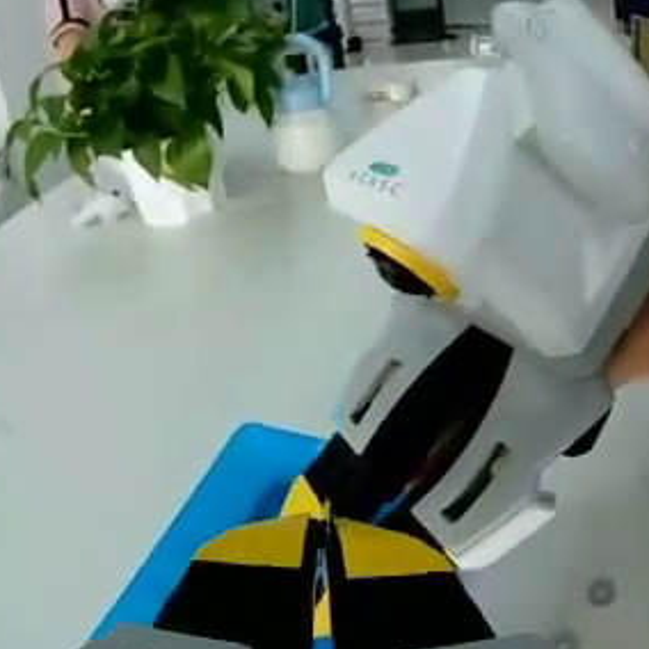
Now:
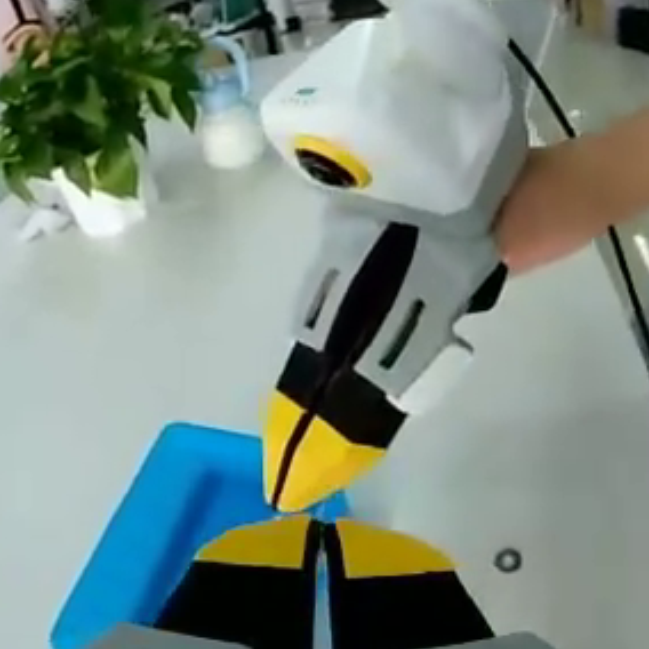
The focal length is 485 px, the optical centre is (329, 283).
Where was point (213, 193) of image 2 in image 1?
[285, 194]
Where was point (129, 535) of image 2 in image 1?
[187, 547]
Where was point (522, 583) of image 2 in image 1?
[613, 618]
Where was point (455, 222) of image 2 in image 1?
moved
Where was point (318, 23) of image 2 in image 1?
[379, 45]
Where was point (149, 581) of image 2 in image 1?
hidden
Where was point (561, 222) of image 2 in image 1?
moved
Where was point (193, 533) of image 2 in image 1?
hidden
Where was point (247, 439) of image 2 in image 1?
hidden
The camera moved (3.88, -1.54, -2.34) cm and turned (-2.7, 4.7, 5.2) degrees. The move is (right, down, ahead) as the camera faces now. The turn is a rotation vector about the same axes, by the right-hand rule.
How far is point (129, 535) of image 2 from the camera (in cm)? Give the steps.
In image 1: (187, 547)
Lens distortion: too large to triangulate
Estimated depth ≈ 23.9 cm
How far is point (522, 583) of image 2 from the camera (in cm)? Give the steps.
In image 1: (613, 618)
Lens distortion: too large to triangulate
Estimated depth ≈ 21.3 cm
